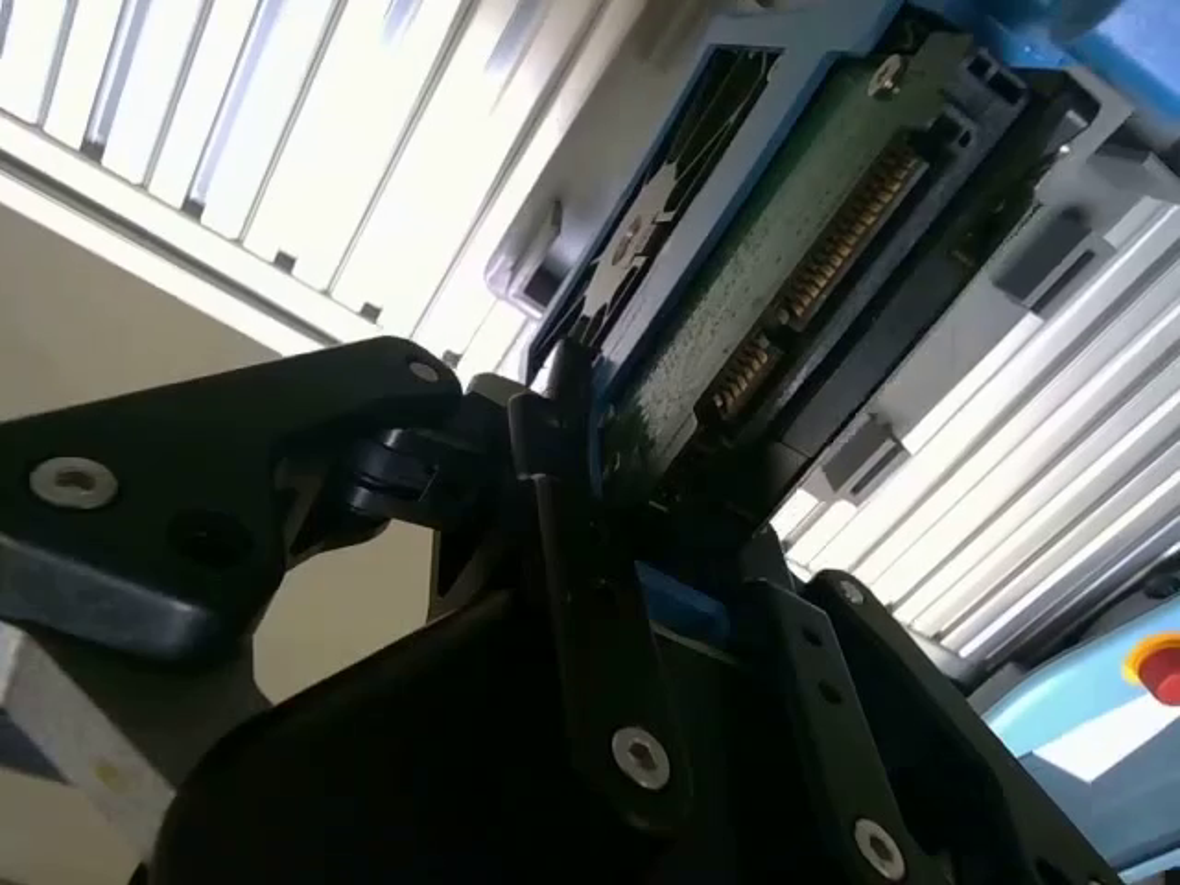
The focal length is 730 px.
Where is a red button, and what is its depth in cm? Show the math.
Location: (1162, 664)
Edges: (1158, 649), (1158, 699)
Apparent size = 699 - 649 = 50 px
Physical size ≈ 2.5 cm
Distance from the camera = focal length × physical size / apparent size = 730 × 2.5 / 50 = 36.5 cm
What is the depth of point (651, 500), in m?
0.113
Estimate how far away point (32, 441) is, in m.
0.070
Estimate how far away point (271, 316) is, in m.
0.325
